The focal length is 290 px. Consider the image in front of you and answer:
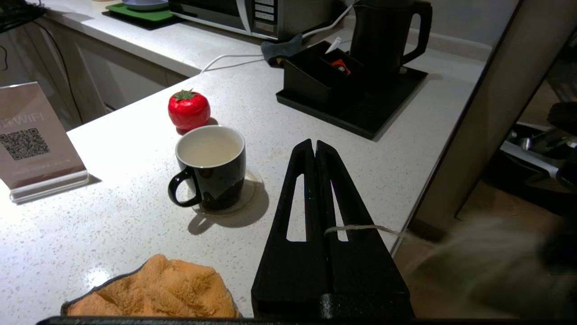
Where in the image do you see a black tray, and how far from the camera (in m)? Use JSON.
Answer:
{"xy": [361, 113], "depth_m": 0.636}

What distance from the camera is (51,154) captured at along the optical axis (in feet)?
1.446

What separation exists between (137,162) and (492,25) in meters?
1.022

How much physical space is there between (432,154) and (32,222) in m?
0.665

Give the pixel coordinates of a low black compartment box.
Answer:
[315,72]

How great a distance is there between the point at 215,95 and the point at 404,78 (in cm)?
48.9

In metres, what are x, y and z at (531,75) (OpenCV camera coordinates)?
(0.702, -0.266, 0.855)

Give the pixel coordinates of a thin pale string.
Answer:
(361, 227)

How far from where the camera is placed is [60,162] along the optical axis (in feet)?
1.494

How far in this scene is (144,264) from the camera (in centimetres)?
35.0

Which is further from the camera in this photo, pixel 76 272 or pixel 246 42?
pixel 246 42

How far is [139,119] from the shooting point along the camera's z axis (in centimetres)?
60.6

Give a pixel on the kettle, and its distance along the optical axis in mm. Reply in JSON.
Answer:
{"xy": [383, 36], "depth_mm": 673}

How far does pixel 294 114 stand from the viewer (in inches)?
25.32

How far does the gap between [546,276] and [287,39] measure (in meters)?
1.434

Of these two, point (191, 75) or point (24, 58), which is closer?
point (191, 75)

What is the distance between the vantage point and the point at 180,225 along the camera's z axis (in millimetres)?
420

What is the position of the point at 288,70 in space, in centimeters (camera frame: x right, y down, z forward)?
(-0.5, -20.6, 62.9)

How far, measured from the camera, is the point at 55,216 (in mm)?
425

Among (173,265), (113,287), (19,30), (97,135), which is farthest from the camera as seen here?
(19,30)

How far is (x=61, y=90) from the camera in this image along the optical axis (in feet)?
4.755
